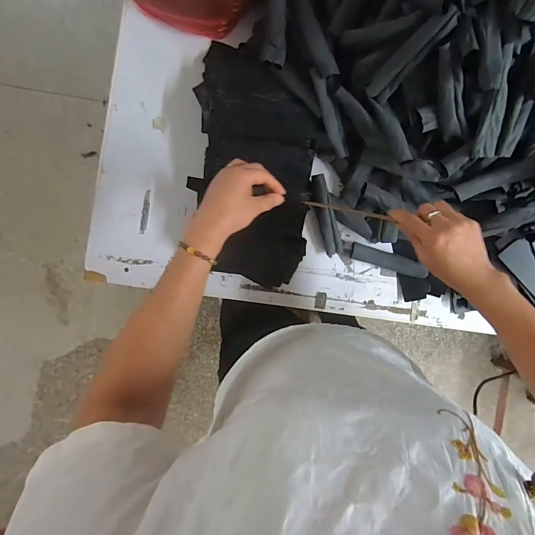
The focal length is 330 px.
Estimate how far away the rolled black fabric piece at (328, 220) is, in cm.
60.9
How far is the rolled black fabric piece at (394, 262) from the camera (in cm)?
64.2
